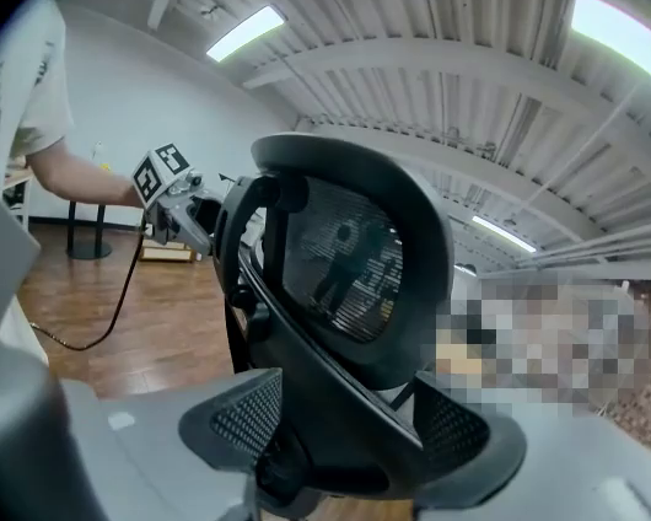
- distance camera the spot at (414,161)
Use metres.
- about 2.478 m
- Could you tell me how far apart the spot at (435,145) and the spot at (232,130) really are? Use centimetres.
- about 321.7 cm
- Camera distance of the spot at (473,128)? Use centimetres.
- about 155.3 cm
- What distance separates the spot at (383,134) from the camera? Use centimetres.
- about 265.9 cm
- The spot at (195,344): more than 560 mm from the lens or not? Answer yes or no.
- yes
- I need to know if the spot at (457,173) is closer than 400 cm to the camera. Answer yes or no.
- yes
